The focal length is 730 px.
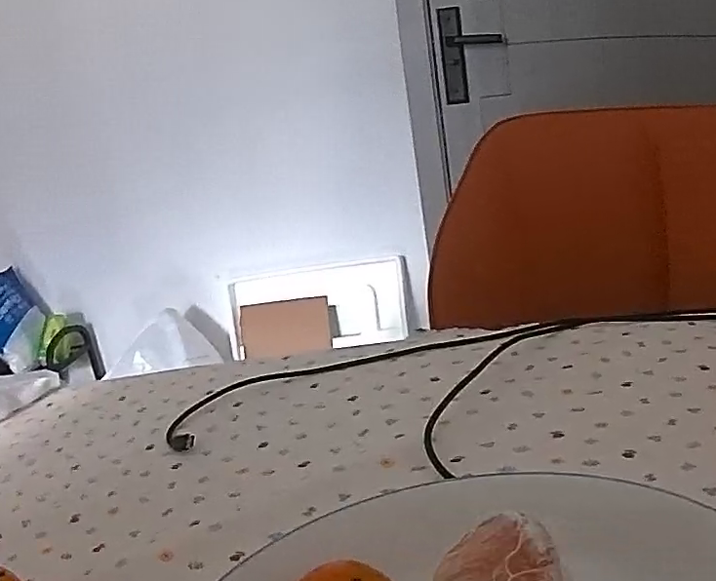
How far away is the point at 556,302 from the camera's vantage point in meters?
0.696

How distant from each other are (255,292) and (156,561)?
1568mm

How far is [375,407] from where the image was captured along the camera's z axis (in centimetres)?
45.4

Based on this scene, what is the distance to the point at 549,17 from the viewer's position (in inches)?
61.67

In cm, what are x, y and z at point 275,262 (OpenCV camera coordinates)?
(-21.1, -7.4, 186.6)

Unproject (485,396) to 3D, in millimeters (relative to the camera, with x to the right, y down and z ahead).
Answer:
(77, 64, 436)

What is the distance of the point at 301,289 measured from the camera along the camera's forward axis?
6.075ft

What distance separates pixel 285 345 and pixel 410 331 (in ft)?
1.042

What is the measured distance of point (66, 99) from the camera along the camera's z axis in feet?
6.093

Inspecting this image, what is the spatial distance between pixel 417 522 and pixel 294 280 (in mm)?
1607

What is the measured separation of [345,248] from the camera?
181.8cm

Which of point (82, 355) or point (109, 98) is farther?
point (82, 355)

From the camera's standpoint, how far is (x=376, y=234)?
1795 millimetres

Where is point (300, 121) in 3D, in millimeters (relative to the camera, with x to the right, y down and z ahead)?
(-149, -415, 1757)

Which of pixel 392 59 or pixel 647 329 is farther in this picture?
pixel 392 59

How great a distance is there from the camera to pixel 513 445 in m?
0.371

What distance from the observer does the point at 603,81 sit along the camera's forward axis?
62.13 inches

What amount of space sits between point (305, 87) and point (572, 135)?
1.111 metres

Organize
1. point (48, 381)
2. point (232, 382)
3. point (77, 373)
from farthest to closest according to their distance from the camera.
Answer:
point (77, 373)
point (48, 381)
point (232, 382)

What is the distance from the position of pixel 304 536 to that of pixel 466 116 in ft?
4.981

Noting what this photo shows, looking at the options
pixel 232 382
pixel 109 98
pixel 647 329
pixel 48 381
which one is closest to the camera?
pixel 647 329

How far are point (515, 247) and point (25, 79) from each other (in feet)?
5.598
